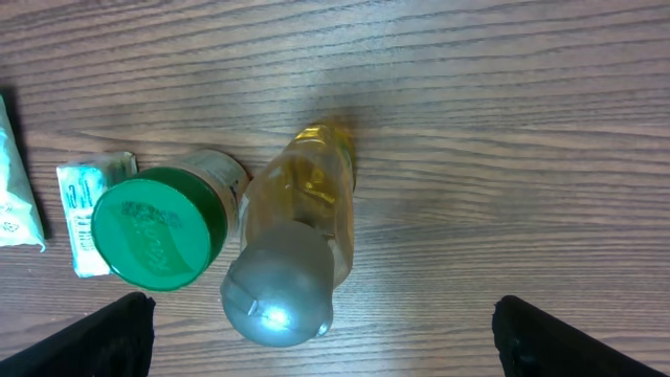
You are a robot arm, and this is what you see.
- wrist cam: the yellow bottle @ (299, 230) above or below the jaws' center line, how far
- up 0.6 inches
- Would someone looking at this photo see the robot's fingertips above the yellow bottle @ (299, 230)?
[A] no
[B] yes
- A
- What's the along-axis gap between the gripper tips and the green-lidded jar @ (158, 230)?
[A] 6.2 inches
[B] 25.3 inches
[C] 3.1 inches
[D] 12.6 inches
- C
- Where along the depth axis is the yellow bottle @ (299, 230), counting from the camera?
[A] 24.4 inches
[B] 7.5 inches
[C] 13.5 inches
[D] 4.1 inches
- D
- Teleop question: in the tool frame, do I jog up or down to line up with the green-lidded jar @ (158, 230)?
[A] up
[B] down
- B
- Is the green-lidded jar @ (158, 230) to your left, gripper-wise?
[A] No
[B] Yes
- B
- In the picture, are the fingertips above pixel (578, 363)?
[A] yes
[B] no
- A
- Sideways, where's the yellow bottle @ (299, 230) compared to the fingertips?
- left 0.4 inches
